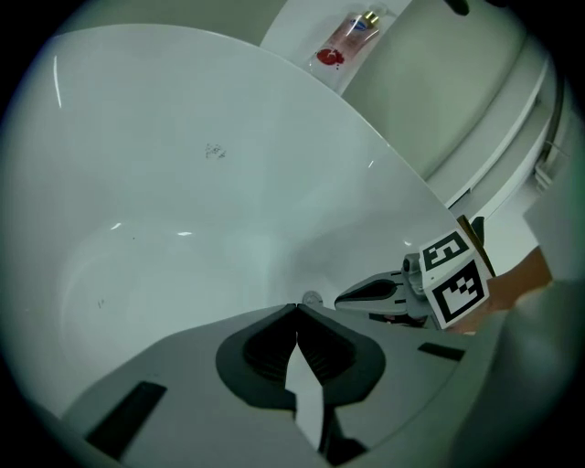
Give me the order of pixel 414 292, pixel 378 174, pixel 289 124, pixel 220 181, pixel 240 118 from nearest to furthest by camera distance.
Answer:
pixel 414 292 → pixel 240 118 → pixel 289 124 → pixel 220 181 → pixel 378 174

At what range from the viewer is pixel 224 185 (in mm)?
272

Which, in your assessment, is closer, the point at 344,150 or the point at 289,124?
the point at 289,124

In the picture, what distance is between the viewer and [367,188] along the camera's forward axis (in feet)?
1.12

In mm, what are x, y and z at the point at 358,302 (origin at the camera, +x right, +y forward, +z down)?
(85, 161, 89)

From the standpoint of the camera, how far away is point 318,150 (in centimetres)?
26.8

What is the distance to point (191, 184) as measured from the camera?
0.805 feet

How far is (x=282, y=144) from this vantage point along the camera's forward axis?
248mm

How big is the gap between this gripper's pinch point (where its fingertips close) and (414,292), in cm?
13.1

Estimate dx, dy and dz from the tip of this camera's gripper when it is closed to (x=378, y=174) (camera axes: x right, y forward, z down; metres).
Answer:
(0.216, 0.204, -0.213)

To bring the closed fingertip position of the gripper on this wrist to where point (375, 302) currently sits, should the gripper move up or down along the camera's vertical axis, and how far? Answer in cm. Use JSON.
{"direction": "down", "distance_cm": 3.2}

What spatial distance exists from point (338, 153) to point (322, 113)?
0.09 m

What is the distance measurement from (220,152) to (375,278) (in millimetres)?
346

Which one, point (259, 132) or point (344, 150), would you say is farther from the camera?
point (344, 150)

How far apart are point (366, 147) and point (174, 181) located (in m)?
0.44

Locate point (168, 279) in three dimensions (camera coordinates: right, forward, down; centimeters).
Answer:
(-30.3, 25.7, 10.9)

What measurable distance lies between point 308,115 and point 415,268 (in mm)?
308

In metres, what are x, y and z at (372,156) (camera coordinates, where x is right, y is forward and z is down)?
(0.195, 0.291, -0.194)

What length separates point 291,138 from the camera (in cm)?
24.2

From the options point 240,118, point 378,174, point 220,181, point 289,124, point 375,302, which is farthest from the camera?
point 378,174

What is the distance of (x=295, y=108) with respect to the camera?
0.20 m

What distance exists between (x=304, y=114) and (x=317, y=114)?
2.6 cm

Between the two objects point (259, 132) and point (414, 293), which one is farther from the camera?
point (259, 132)

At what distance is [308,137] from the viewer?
0.25 meters

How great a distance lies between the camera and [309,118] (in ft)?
0.72

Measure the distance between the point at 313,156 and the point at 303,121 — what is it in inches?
3.07

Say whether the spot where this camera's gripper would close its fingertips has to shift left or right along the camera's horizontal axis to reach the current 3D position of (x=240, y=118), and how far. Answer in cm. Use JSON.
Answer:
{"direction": "left", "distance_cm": 10.3}
